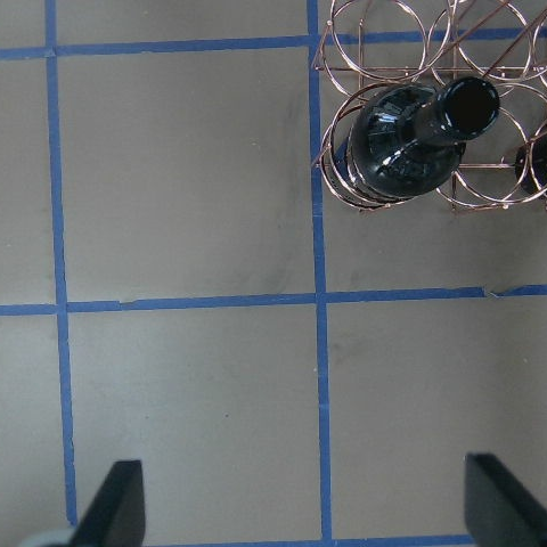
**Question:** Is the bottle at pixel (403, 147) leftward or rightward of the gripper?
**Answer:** right

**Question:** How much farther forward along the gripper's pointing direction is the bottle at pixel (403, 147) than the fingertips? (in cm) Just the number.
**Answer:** 16.1

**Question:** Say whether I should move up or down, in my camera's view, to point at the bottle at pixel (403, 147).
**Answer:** up

